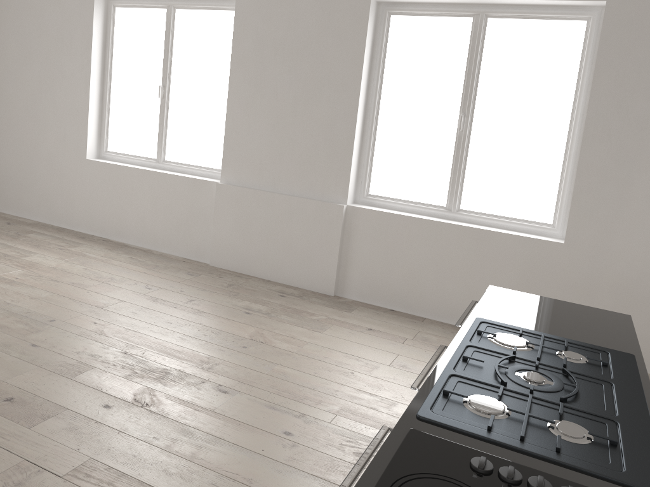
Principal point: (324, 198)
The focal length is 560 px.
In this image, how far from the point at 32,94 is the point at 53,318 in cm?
363

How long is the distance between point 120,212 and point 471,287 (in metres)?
3.75

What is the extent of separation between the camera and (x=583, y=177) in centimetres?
414

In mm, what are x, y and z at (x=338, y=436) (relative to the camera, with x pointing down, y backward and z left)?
(1185, -2791, -68)

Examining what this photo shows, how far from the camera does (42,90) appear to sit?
638 centimetres

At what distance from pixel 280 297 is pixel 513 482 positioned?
12.5ft

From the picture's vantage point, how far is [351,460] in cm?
261

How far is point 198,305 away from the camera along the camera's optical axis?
4387 mm

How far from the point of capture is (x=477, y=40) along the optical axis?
178 inches

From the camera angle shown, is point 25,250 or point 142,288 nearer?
point 142,288

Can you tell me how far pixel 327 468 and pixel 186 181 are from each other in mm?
3696

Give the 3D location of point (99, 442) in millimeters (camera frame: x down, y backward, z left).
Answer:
(1102, -2529, 1014)

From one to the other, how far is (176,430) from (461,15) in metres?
3.70

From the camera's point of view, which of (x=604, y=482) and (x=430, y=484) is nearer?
(x=430, y=484)

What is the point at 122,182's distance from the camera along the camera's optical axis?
236 inches

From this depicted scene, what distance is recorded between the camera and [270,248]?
5.23 metres

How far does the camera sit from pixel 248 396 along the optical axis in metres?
3.09

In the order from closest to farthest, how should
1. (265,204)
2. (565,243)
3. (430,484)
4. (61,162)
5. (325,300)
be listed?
(430,484) → (565,243) → (325,300) → (265,204) → (61,162)

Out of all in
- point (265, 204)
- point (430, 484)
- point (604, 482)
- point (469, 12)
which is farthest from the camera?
point (265, 204)

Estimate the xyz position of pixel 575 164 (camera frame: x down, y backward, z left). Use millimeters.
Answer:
(-263, -4320, -1928)

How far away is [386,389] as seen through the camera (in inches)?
132

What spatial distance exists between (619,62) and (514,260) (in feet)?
5.35
